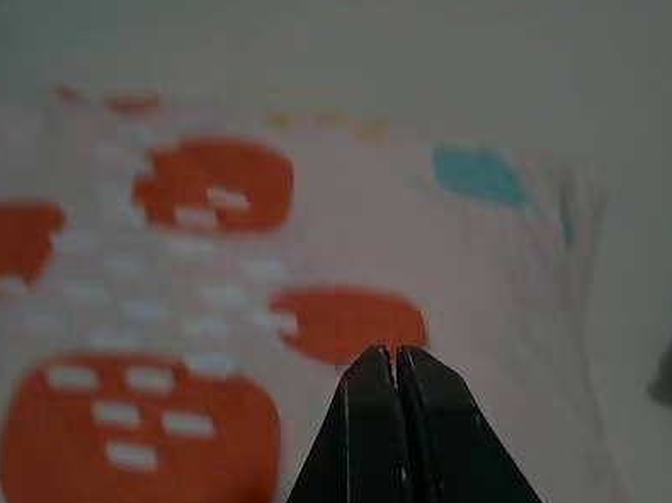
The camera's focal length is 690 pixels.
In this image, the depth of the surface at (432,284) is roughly 29 cm.
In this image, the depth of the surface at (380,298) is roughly 27 cm.
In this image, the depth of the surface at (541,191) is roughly 38 cm.
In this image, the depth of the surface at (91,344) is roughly 25 cm.
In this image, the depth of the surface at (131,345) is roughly 25 cm.
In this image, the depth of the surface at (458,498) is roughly 7 cm.
